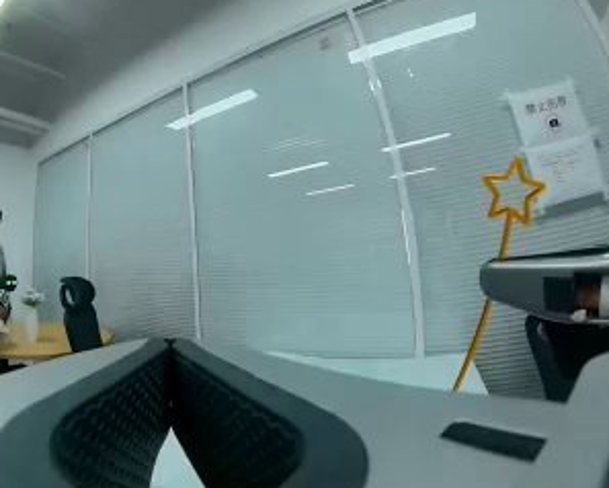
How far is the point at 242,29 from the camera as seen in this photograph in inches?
65.45

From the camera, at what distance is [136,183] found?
1.944 meters

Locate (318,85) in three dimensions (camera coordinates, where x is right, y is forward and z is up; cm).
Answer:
(11.6, 153.6, 80.9)

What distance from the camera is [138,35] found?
1.969 meters

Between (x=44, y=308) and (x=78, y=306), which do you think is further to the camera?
(x=44, y=308)

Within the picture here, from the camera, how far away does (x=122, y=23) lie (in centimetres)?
204.1

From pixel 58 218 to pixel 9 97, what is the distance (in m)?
1.670

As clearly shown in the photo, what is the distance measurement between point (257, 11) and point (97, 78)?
171.6 centimetres

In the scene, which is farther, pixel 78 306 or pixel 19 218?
pixel 19 218

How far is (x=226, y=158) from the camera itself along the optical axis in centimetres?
170.8

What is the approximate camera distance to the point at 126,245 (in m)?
1.959

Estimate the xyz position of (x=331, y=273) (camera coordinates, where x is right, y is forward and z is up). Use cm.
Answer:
(12.4, 152.1, -13.7)

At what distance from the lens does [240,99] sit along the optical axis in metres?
1.683

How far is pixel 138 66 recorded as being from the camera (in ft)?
6.422

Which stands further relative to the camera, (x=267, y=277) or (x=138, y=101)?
(x=138, y=101)

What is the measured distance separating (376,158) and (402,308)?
2.165 feet

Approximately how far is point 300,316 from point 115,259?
1.414m
